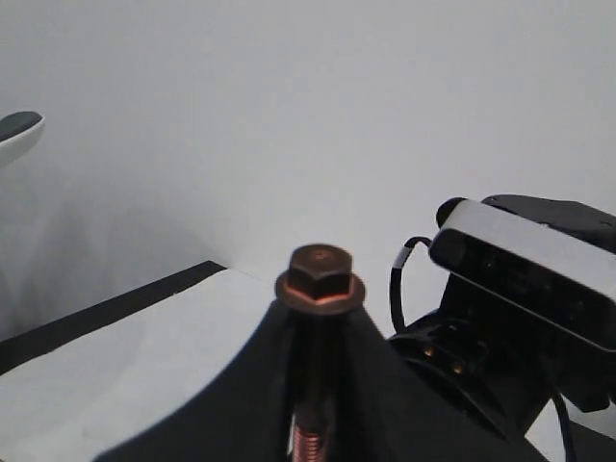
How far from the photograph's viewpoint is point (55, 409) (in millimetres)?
482

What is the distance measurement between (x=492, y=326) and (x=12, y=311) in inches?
51.32

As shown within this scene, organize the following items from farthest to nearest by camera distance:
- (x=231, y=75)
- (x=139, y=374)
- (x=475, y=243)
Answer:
(x=231, y=75) > (x=139, y=374) > (x=475, y=243)

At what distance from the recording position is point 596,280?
0.527ft

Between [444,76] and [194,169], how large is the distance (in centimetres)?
47.1

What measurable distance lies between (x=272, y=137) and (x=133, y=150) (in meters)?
0.309

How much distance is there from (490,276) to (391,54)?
0.553m

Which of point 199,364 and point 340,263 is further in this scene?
point 199,364

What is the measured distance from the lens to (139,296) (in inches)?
28.56

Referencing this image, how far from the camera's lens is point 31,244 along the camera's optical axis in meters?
1.116

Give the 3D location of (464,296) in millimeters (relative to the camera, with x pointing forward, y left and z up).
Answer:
(217, -71, -39)

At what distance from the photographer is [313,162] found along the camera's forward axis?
0.786 m

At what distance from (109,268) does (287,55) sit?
61.7cm

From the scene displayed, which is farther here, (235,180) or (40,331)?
(235,180)

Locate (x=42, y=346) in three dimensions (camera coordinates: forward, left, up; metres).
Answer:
(0.569, 0.316, -0.161)

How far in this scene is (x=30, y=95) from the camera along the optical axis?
1004 mm

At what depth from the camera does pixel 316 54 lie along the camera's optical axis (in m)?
0.724

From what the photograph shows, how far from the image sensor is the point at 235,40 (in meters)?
0.772

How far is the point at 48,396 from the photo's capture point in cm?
49.8

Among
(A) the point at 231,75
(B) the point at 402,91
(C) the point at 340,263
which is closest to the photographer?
(C) the point at 340,263

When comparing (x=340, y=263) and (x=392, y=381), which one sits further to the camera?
(x=340, y=263)

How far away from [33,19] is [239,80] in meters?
0.480

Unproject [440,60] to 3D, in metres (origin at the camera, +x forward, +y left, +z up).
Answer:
(0.652, -0.179, 0.205)
